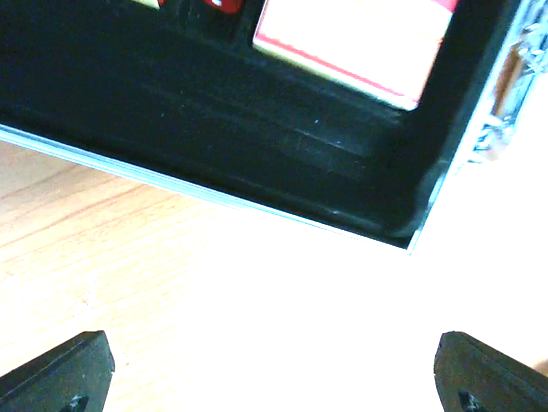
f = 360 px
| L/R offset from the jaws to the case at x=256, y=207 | Left 6 millimetres. |
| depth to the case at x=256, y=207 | 133 millimetres. |
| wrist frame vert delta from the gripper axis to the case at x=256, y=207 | Up 21 millimetres. |
